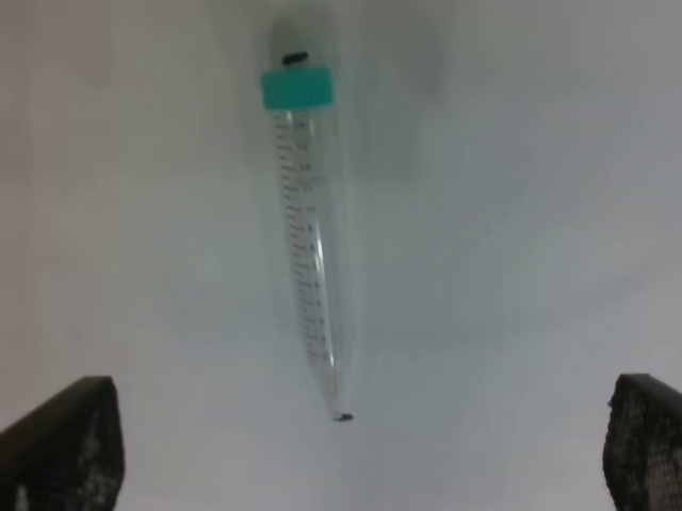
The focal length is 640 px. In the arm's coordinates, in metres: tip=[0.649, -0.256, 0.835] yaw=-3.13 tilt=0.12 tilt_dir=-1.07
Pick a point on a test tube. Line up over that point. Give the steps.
Test tube: pixel (309, 245)
Going straight down, the gripper lands at: (369, 262)
Gap right in the image ~ -0.021 m
Gap up in the image ~ 0.006 m
Image right, in the arm's axes = (cos(yaw), sin(yaw)) = (cos(-3.13), sin(-3.13)) = (-1.000, -0.012)
Image up, in the arm's axes = (-sin(yaw), cos(yaw)) = (0.012, -1.000)
Move = gap right * image right + gap up * image up = -0.021 * (-1.000, -0.012) + 0.006 * (0.012, -1.000) = (0.021, -0.006) m
New position = tip + move = (0.649, -0.256) + (0.021, -0.006) = (0.670, -0.262) m
Length of the move = sqrt(0.021**2 + (-0.006)**2) = 0.022 m
Lined up to begin with (within 0.02 m)? 0.022 >= 0.02, so no
